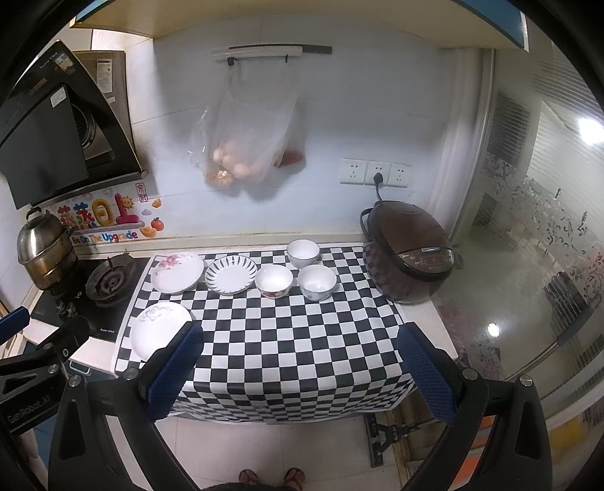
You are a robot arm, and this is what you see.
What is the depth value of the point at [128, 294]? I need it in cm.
63.3
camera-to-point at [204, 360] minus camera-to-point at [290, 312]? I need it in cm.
-13.7
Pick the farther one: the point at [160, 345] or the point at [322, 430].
point at [322, 430]
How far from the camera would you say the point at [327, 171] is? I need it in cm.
71.9
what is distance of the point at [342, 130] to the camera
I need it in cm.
62.8
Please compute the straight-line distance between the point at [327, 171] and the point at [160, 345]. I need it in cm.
72.8
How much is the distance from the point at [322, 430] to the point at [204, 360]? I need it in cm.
85.0
